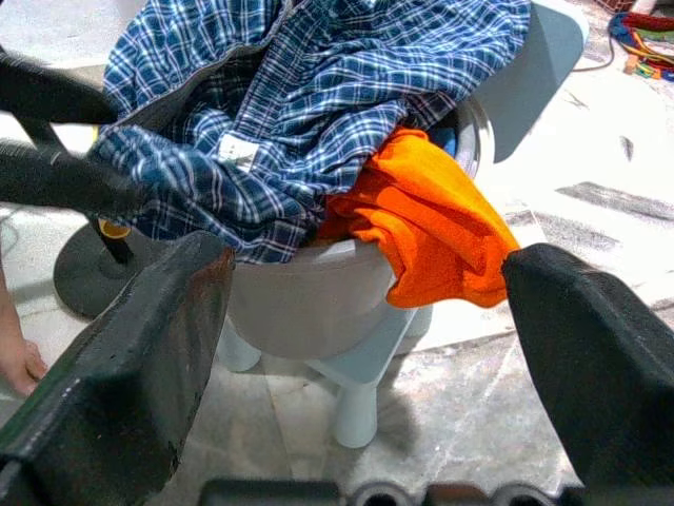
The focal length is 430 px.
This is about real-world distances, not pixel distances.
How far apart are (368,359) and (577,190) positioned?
2.947ft

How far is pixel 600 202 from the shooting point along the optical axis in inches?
44.85

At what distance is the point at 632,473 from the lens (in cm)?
6.5

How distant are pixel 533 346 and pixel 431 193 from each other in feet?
0.674

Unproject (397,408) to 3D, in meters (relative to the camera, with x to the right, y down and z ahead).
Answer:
(0.116, 0.298, 0.800)

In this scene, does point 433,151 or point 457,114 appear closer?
point 433,151

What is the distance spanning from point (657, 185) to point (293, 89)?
1247 mm

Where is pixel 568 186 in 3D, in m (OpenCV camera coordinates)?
(0.632, -0.168, 1.166)

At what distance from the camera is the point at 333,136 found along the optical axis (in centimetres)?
31.4

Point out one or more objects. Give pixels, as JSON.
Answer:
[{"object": "white basin", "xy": [315, 305]}]

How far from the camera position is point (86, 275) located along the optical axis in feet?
2.989

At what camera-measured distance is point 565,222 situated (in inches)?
43.12

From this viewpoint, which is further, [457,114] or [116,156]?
[457,114]

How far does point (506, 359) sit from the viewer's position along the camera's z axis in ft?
2.862

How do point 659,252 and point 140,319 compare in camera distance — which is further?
point 659,252

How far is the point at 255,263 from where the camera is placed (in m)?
0.273

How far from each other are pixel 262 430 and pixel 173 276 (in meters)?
0.773

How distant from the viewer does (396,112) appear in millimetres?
322
